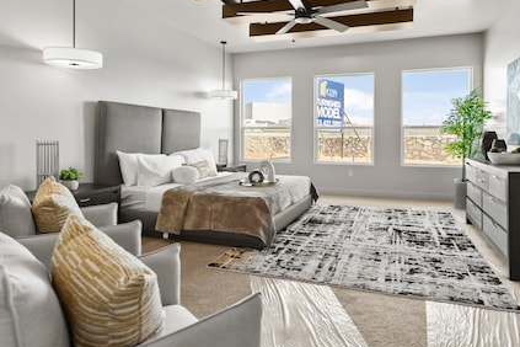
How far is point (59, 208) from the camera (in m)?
1.907
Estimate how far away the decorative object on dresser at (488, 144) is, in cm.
437.9
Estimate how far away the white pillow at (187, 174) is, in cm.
452.0
